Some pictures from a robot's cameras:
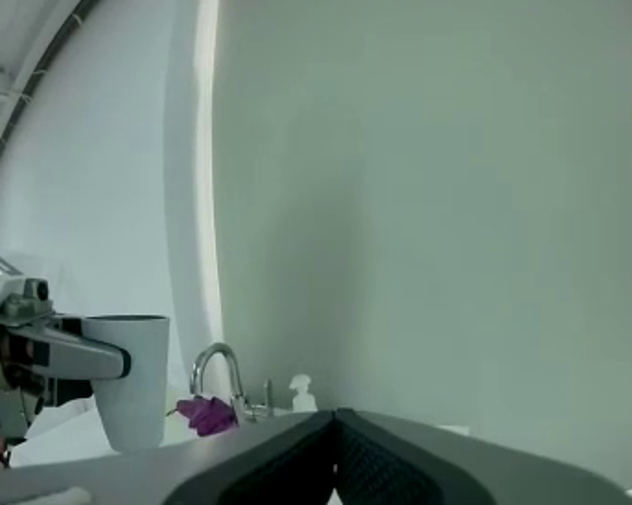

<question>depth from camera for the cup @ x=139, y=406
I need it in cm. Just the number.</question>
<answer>20.8</answer>
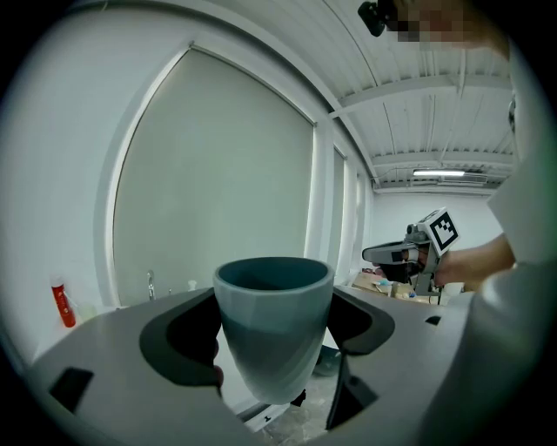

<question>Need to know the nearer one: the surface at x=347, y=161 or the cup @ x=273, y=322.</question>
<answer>cup @ x=273, y=322</answer>
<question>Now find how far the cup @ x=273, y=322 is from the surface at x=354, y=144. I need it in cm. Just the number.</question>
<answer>269.2</answer>
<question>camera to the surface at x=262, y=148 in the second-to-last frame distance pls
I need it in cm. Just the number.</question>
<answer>77.4</answer>
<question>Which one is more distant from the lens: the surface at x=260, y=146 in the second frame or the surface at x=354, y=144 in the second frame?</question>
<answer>surface at x=354, y=144 in the second frame</answer>
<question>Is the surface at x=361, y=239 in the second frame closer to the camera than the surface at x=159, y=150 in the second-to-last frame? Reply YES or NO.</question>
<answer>NO.</answer>
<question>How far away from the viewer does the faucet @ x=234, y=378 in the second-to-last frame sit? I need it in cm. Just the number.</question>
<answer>59.1</answer>
